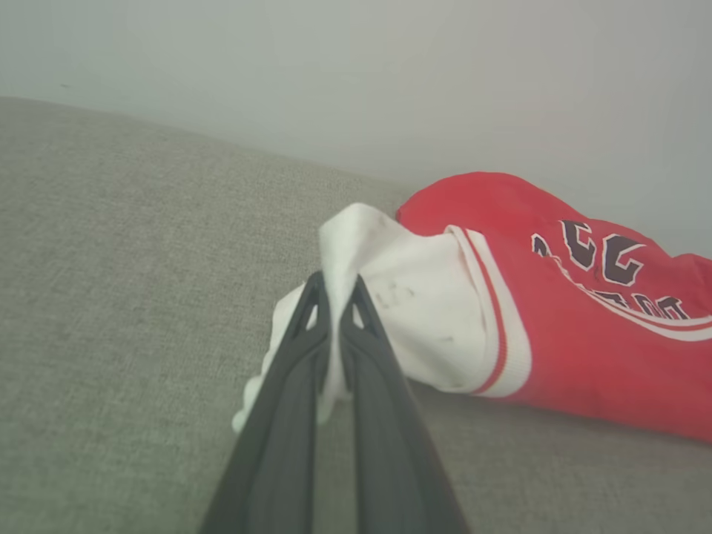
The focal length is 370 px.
Depth-wise, which is further back, pixel (x=478, y=455) or pixel (x=110, y=434)? Answer: That's pixel (x=478, y=455).
Which object, pixel (x=584, y=141) or pixel (x=223, y=176), has more distance to the camera? Answer: Looks like pixel (x=584, y=141).
Estimate the distance between the camera and pixel (x=244, y=196). Round it. Answer: Depth: 0.24 meters.
Pixel (x=651, y=259) or pixel (x=46, y=402): which one is farther away from the camera? Answer: I think pixel (x=651, y=259).
How far is pixel (x=223, y=176) away from pixel (x=651, y=259)? Round it. Answer: 0.34 meters
What's the straight distance from pixel (x=584, y=141) over to pixel (x=478, y=455)? Round it. Answer: I'd say 0.44 meters.
